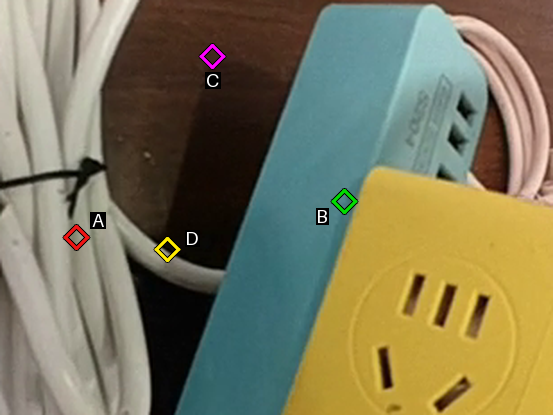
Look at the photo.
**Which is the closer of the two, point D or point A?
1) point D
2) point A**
2

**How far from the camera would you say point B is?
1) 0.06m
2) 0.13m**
2

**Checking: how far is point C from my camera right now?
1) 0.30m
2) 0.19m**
2

